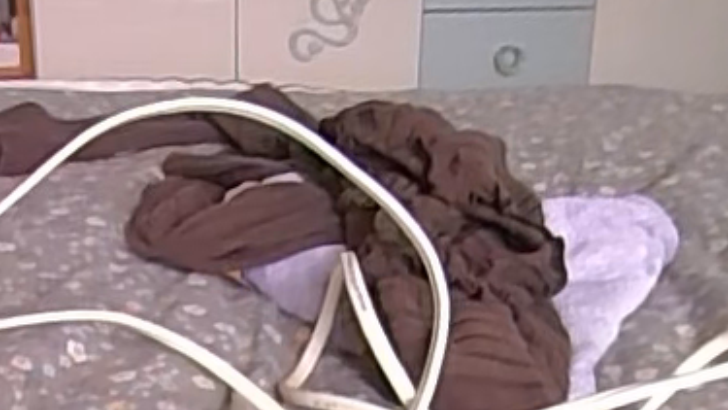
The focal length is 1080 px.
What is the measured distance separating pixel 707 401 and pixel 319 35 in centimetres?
217.5

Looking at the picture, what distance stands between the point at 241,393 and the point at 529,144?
1.751 ft

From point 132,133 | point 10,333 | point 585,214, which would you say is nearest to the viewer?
point 10,333

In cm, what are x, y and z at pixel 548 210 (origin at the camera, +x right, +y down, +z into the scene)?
(11.5, 0.4, 69.0)

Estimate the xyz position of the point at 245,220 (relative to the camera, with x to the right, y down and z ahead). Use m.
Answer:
(-0.068, 0.009, 0.617)

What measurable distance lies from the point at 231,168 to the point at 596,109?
49.2 cm

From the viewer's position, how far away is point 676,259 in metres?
0.712

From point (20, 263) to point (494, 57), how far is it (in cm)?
223.4

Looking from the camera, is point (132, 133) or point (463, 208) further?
point (132, 133)

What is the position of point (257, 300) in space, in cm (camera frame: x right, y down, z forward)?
(-6.2, 5.5, 62.1)

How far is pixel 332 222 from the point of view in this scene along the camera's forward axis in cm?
63.1

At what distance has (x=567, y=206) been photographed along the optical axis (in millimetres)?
694

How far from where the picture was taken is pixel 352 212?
2.069 feet

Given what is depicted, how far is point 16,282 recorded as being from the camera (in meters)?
0.587

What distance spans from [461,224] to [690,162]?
13.62 inches

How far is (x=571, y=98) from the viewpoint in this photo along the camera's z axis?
1.125 meters

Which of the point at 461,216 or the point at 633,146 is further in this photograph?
the point at 633,146

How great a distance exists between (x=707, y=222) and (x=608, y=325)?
18.8cm

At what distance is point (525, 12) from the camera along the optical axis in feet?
8.880

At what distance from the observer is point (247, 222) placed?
61.8 centimetres

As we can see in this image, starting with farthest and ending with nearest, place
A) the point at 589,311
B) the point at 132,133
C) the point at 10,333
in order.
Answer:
1. the point at 132,133
2. the point at 589,311
3. the point at 10,333

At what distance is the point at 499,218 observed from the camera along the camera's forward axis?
623 mm

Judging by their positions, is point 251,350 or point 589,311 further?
point 589,311
